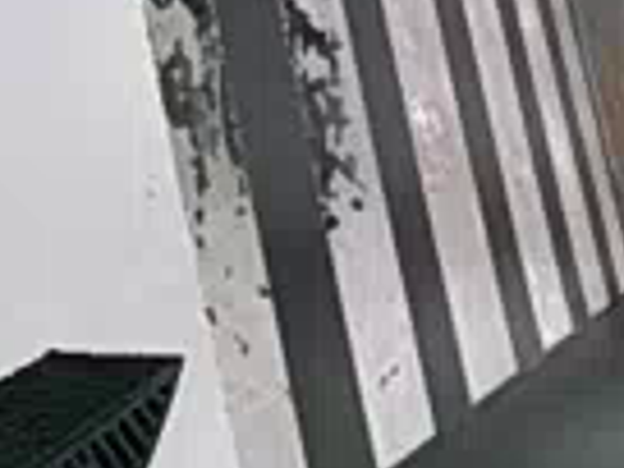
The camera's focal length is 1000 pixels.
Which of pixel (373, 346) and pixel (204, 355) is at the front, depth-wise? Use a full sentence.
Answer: Out of pixel (373, 346) and pixel (204, 355), closest to the camera is pixel (204, 355).
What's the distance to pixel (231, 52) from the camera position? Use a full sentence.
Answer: In this image, the depth of pixel (231, 52) is roughly 2.34 m.
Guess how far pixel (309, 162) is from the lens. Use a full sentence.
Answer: The picture puts pixel (309, 162) at a depth of 2.57 m.
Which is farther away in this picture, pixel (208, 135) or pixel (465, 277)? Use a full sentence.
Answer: As for pixel (208, 135) and pixel (465, 277), the farther away is pixel (465, 277).
